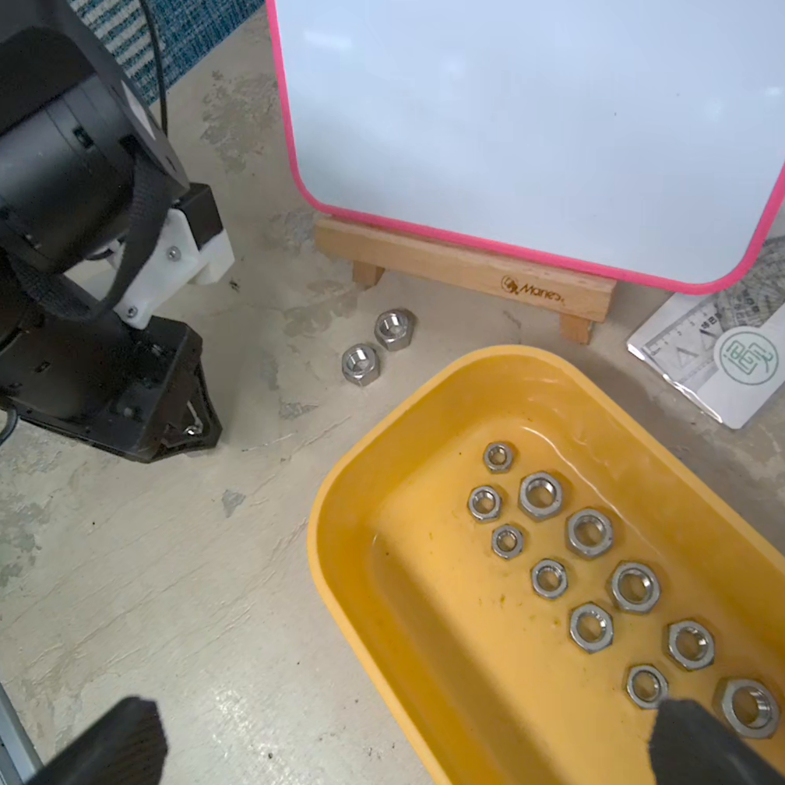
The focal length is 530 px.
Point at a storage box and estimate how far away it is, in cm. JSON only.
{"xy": [332, 539], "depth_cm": 28.1}
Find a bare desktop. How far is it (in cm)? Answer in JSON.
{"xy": [195, 619], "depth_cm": 32.9}
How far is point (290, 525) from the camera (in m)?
0.341
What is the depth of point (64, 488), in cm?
38.5
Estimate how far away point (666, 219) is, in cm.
26.7
